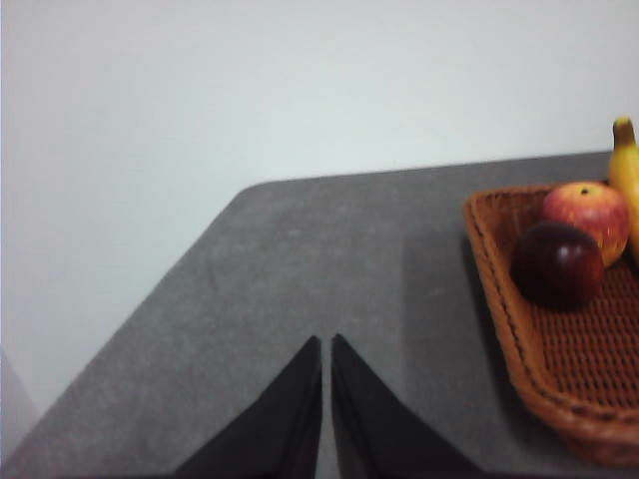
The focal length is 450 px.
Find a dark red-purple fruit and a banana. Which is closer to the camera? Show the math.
Dark red-purple fruit: pixel (557, 263), depth: about 32.9 cm
Banana: pixel (624, 160), depth: about 38.6 cm
Compare the depths: 32.9 < 38.6
Closer: dark red-purple fruit
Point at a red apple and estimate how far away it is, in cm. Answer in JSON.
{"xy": [591, 207], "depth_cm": 36.3}
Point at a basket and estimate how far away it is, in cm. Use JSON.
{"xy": [571, 359], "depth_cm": 30.5}
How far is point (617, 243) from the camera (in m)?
0.367
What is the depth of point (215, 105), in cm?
72.8
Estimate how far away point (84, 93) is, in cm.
73.6
